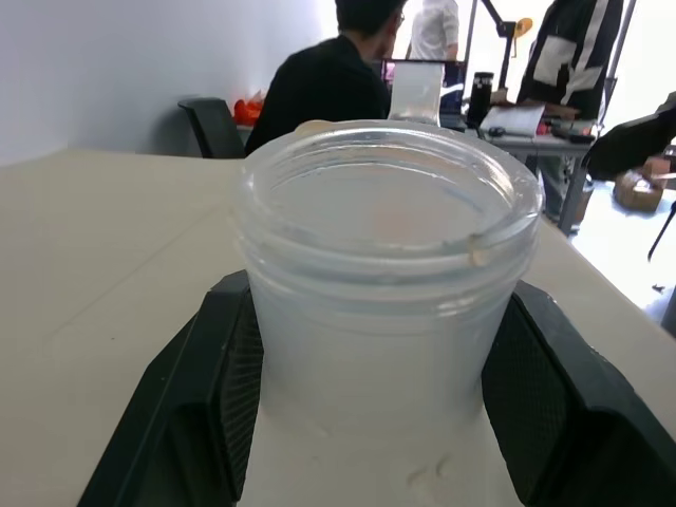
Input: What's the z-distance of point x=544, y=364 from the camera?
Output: about 62 millimetres
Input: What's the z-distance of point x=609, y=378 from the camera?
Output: about 60 millimetres
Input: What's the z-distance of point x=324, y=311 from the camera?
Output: about 63 millimetres
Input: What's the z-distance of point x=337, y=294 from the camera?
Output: about 60 millimetres
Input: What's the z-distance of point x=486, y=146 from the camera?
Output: about 83 millimetres
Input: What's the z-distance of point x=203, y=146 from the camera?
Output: about 994 millimetres
